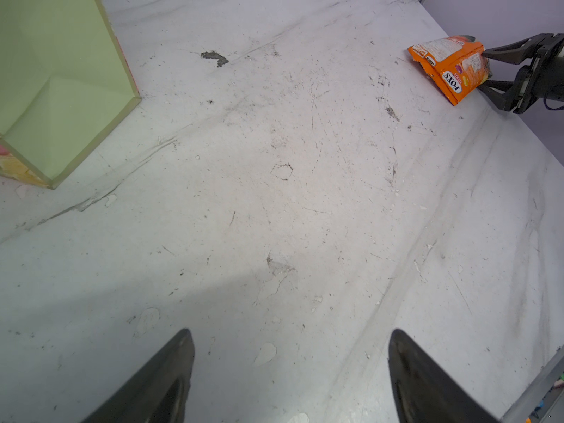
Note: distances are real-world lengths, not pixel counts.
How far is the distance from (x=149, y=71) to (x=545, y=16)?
2.418 feet

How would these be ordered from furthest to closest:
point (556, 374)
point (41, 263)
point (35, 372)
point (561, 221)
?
point (561, 221), point (556, 374), point (41, 263), point (35, 372)

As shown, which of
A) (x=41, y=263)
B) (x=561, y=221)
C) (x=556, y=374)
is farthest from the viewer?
(x=561, y=221)

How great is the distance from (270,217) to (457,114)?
0.401 m

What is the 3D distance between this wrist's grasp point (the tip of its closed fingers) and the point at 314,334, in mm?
105

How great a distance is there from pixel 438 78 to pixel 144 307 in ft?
1.744

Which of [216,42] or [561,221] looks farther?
[561,221]

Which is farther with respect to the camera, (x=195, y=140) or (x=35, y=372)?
(x=195, y=140)

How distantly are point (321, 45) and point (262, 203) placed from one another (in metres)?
0.295

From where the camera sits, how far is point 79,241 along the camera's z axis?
0.178 meters

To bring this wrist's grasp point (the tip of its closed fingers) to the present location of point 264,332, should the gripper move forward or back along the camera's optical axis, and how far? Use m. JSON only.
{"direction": "forward", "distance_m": 0.087}

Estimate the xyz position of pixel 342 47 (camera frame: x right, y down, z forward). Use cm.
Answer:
(10.2, -25.8, 39.1)

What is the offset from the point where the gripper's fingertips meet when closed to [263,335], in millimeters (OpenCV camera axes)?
(-17, 37, 85)

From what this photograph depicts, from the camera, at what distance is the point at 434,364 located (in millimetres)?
72

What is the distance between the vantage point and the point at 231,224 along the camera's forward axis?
0.211 meters

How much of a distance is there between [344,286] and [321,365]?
0.062 m

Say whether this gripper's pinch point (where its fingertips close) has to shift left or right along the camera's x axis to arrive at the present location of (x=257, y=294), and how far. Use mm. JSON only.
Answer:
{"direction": "left", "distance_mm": 23}

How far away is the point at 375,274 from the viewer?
225 mm

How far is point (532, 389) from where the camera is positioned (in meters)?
0.214

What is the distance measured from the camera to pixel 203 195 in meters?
0.216

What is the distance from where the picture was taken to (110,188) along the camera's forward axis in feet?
0.653

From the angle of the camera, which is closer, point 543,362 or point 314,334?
point 314,334

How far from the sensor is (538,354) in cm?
23.3

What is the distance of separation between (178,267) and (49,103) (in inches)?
5.37

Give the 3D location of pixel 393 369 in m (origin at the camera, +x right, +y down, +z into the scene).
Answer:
(0.043, 0.057, 0.090)

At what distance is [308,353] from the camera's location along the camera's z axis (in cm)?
18.2

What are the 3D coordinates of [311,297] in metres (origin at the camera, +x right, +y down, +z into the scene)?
(0.025, 0.067, 0.201)
